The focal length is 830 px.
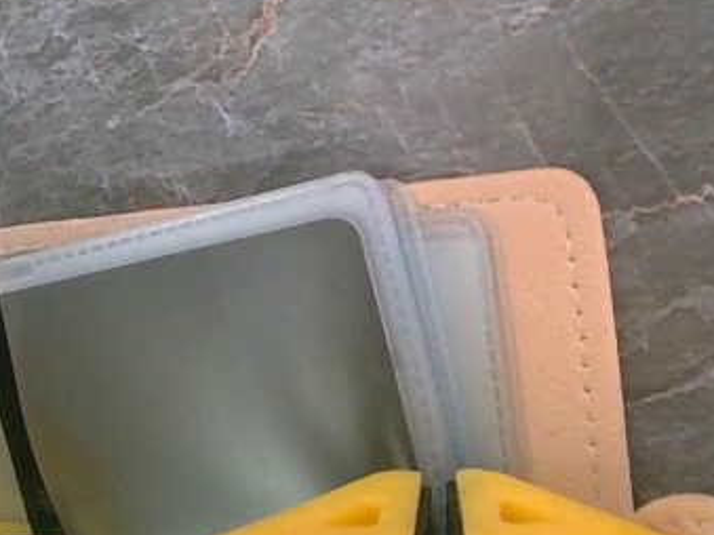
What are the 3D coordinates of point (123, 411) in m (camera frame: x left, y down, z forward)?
(0.030, 0.019, 0.113)

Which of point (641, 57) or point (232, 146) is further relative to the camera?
point (232, 146)

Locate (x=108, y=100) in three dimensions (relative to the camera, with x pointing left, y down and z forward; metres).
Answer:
(0.032, -0.022, 0.108)

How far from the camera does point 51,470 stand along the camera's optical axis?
0.391ft

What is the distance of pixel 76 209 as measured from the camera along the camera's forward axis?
0.375 feet

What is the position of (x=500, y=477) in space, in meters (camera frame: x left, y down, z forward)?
(-0.015, 0.022, 0.088)

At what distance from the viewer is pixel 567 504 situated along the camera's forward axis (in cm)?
8.0

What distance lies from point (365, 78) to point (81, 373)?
0.056 m

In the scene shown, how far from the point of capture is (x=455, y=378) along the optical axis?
0.095 meters

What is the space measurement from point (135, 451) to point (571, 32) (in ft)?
0.252

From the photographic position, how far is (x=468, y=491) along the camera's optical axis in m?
0.085

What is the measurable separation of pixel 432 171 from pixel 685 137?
0.028 m

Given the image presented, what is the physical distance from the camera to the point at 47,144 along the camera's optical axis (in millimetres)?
114

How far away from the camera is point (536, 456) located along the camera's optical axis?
0.306 ft

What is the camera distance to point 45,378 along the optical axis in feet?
0.385

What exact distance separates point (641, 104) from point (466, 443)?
0.141ft

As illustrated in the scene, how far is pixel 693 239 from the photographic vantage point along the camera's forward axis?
83 mm

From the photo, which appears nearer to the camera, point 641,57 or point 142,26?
point 641,57

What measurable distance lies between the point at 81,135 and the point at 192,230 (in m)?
0.021
